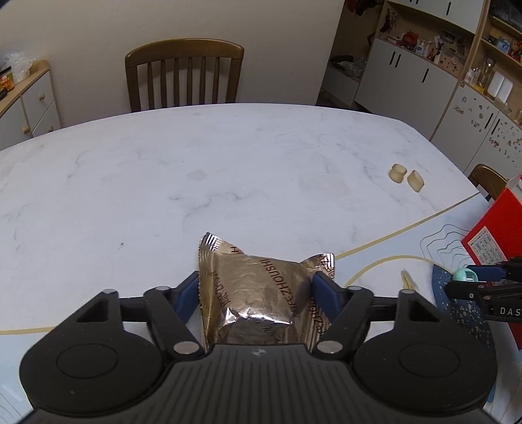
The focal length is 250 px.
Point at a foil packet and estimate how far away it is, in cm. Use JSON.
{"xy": [253, 299], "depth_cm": 12.0}
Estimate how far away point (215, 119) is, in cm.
33.3
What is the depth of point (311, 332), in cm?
12.3
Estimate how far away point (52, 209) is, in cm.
18.6
